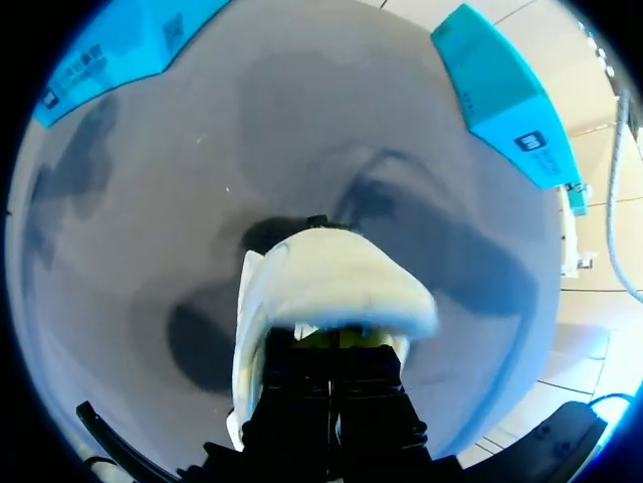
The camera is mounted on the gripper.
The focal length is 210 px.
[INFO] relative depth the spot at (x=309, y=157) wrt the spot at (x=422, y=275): -30 mm
